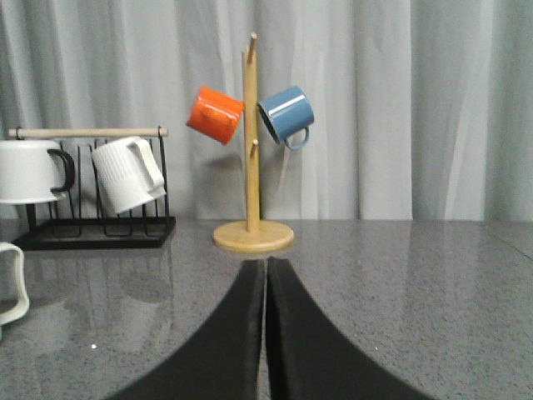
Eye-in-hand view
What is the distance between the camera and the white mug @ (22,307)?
It's roughly 0.416 m from the lens.
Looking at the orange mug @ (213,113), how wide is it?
About 0.071 m.
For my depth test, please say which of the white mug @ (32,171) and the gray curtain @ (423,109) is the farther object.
I think the gray curtain.
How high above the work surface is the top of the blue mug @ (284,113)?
Its top is 0.229 m up.
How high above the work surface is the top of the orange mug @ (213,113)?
It reaches 0.231 m.
